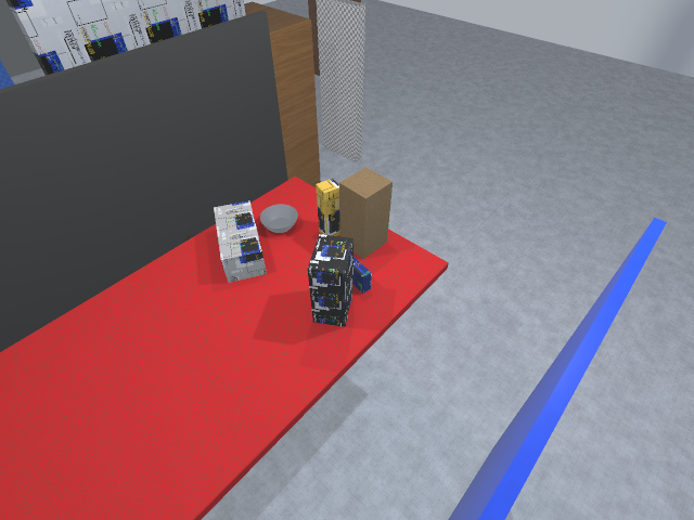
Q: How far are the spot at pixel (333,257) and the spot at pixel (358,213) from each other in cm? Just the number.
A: 21
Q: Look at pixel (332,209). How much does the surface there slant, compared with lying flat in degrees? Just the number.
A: 90
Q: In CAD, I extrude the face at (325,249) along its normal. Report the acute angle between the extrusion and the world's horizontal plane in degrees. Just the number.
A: 90
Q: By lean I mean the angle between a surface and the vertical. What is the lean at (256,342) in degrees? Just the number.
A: 90
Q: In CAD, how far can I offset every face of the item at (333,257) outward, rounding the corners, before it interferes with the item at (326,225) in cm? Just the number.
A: 18
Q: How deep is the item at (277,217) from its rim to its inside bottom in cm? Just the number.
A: 4
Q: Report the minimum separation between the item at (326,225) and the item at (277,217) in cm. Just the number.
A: 6
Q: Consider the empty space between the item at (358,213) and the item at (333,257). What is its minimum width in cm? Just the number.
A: 12
